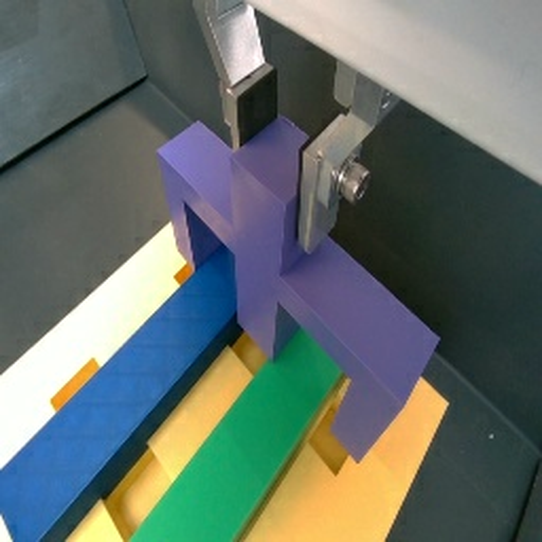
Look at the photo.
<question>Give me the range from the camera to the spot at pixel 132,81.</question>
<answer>17.5 in.</answer>
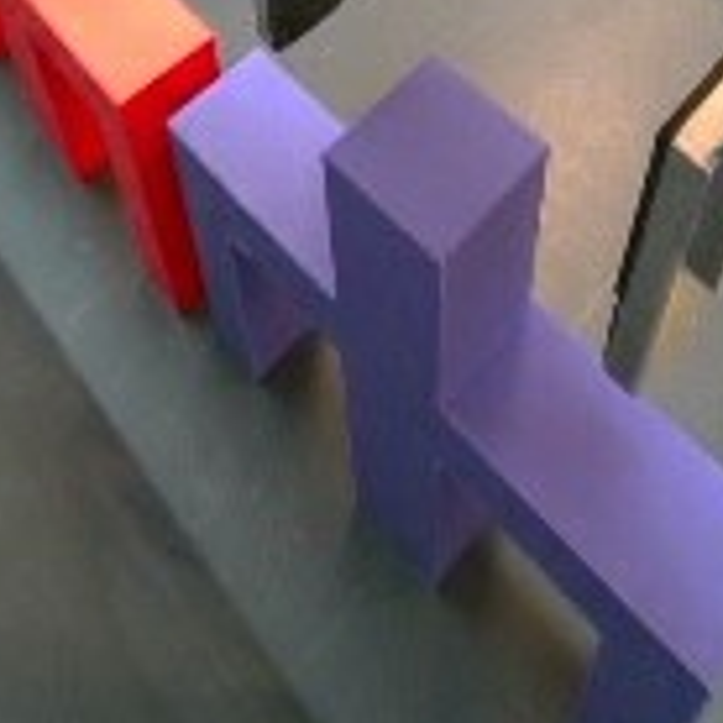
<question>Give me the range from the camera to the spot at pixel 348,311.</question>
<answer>6.9 in.</answer>
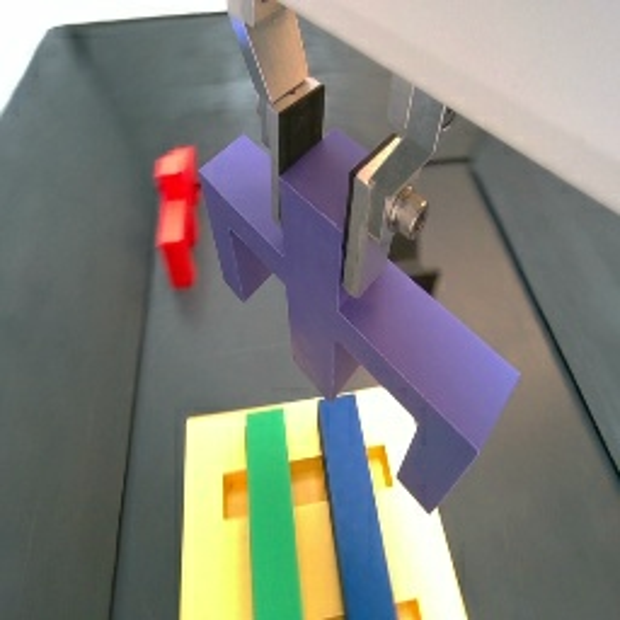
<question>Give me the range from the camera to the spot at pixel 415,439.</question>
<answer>6.4 in.</answer>
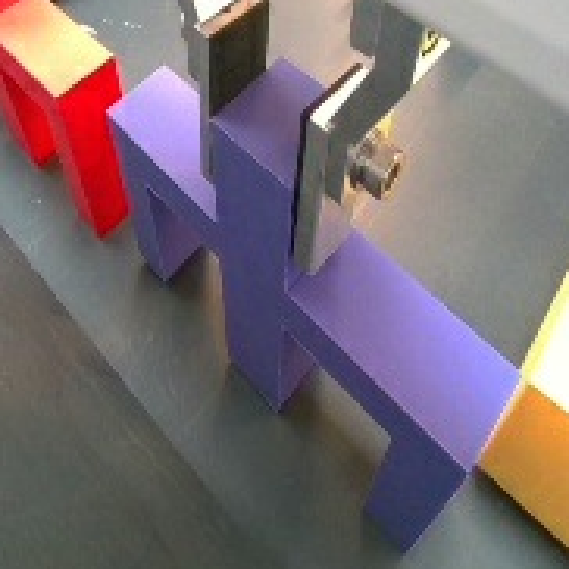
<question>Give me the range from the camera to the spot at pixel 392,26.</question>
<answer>3.8 in.</answer>
